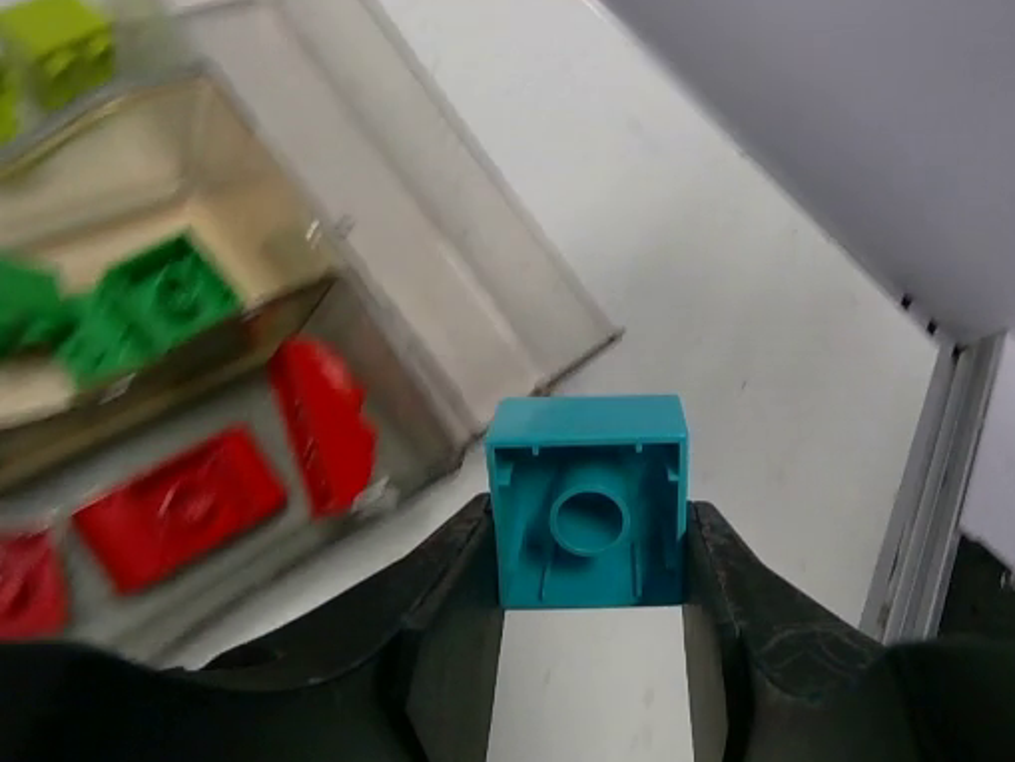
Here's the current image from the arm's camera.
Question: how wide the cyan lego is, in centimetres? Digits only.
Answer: 3.2

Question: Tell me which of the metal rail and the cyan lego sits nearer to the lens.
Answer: cyan lego

